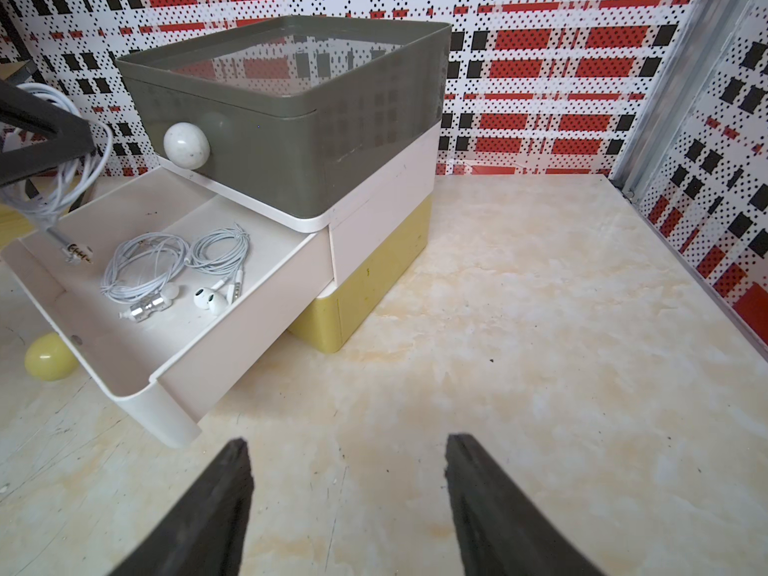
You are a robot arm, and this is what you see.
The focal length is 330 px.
Would 'it's to the left of the yellow ball knob located at (49, 359)' be a correct hint for locating the white ball knob located at (185, 139) in this photo?
Answer:
no
If this photo were printed on clear film and viewed from the back, would the yellow ball knob located at (49, 359) be on the right or left of the white ball knob located at (185, 139)?
Answer:
right
